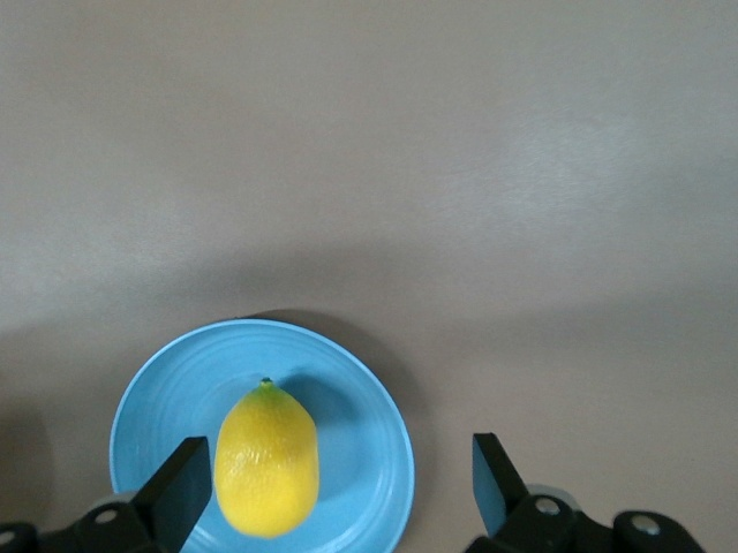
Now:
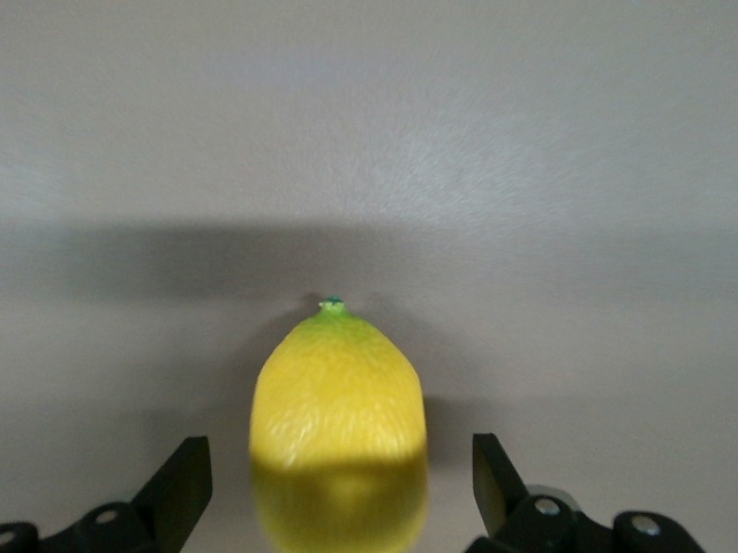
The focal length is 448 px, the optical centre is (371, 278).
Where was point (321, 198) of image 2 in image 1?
out of view
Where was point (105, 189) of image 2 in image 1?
[669, 289]
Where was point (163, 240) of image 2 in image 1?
[707, 312]
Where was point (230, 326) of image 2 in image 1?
out of view
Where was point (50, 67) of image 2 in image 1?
[633, 226]
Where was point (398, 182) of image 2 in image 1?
out of view
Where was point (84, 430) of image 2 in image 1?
[665, 435]
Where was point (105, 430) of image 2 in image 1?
[678, 434]
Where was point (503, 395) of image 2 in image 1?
out of view
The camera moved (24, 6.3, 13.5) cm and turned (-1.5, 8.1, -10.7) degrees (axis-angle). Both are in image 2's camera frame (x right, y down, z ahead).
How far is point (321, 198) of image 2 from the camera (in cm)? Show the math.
Match in image 1: out of view, so can't triangulate
Depth by eye: about 16.8 cm
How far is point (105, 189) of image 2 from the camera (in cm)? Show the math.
Match in image 1: (669, 289)
Lens distortion: small
Corrected for the turn = (669, 289) rotated by (1.5, -8.1, 10.7) degrees = (579, 322)
Shift in x = 579 - 105 = 474 px
Pixels from centre = 579 - 371 = 208 px
Depth = (focal length * move right - pixels from centre * move ahead) / shift = (448 * 24 - 208 * 13.5) / 474 = (10752 - 2808) / 474 = 7944 / 474 = 16.8 cm
